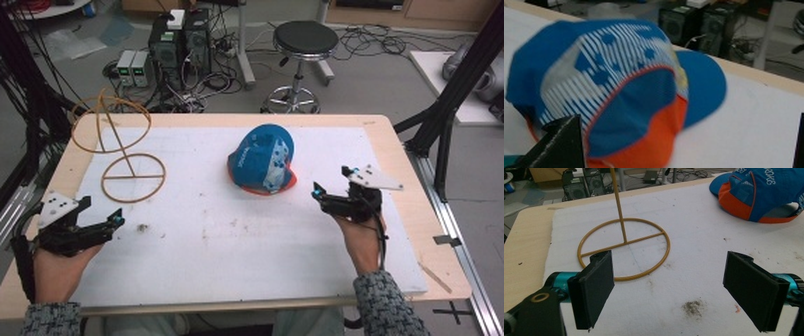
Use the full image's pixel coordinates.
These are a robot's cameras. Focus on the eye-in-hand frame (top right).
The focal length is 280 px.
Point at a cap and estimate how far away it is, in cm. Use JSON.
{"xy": [607, 94], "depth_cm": 20.4}
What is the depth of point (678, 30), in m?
1.590
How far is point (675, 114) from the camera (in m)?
0.266
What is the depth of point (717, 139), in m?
0.288
